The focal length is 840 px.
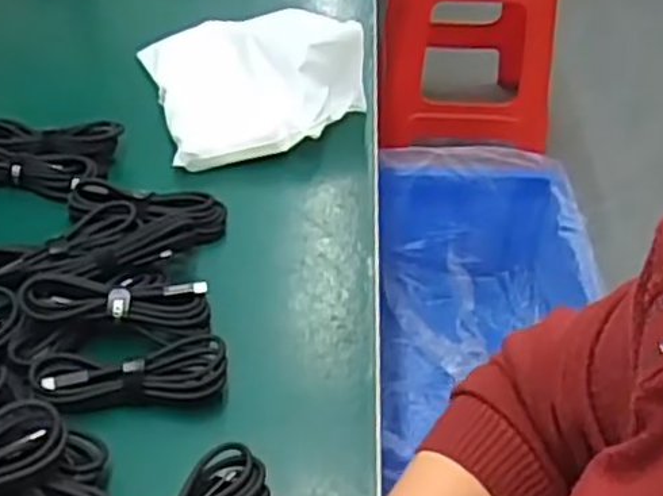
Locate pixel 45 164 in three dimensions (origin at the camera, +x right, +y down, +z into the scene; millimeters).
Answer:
(-215, -63, 648)

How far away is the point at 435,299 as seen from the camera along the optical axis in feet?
5.340

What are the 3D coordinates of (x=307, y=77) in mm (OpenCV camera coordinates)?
(-19, -135, 679)

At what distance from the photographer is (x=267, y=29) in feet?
2.292

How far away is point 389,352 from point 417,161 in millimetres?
344

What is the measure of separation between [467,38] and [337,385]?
183.9cm

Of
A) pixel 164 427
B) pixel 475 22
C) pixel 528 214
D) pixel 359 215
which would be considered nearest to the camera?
pixel 164 427

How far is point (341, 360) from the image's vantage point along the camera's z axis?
529 mm

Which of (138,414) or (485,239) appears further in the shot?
(485,239)

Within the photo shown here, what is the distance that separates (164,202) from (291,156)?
0.400 feet

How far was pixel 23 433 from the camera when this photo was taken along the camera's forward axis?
0.420 metres

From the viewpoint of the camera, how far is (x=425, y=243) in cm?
162.0

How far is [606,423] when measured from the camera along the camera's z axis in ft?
1.128

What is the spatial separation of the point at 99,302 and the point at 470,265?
120.3 cm

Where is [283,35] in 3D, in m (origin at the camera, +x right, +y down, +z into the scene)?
(-0.038, -0.170, 0.685)

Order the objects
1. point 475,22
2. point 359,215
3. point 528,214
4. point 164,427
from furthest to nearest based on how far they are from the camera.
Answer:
point 475,22 > point 528,214 > point 359,215 > point 164,427

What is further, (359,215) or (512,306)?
(512,306)

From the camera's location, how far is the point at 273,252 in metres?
0.599

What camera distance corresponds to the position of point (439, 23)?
2.111 meters

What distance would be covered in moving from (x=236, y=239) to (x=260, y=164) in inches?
3.61

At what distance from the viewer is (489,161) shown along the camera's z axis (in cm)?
153.2

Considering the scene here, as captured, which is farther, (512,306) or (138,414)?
(512,306)

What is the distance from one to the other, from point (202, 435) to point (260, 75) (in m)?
0.319
